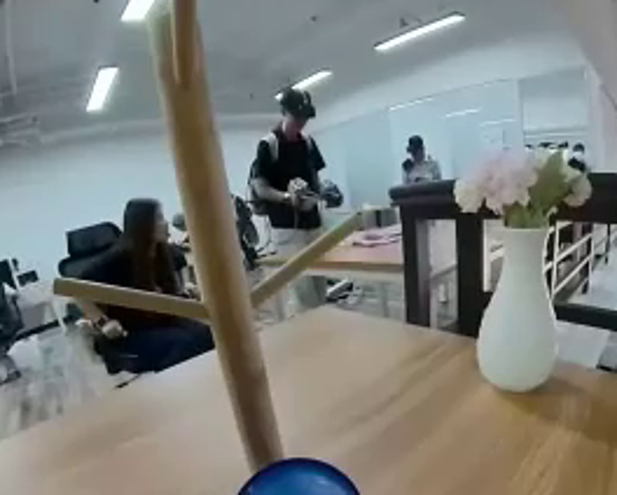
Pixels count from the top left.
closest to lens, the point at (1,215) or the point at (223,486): the point at (223,486)
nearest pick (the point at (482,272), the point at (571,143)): the point at (482,272)
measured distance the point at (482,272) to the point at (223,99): 5.80 m
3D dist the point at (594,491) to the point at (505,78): 5.49 m
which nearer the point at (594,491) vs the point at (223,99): the point at (594,491)
